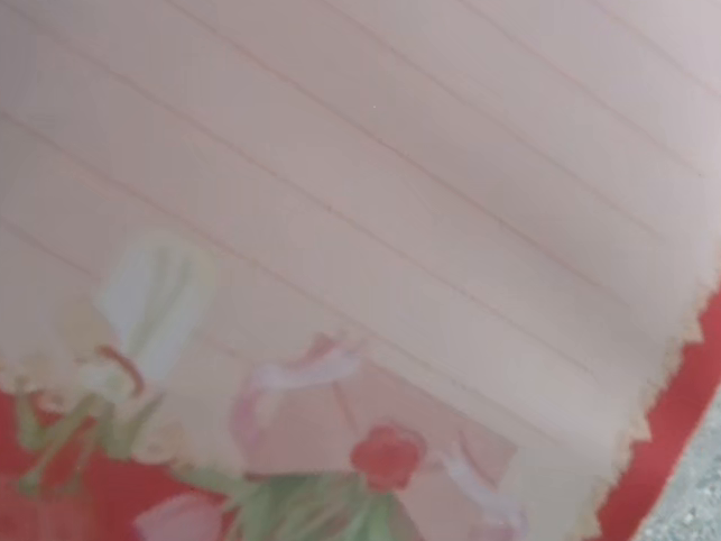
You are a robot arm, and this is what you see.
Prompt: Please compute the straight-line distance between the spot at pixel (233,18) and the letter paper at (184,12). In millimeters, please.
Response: 5 millimetres.

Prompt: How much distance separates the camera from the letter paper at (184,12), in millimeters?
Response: 87 millimetres.

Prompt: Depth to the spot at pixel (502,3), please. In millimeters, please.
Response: 100 millimetres.

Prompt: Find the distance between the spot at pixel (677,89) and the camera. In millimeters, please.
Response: 114 millimetres.

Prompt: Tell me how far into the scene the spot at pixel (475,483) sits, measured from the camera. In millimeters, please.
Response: 116 millimetres.

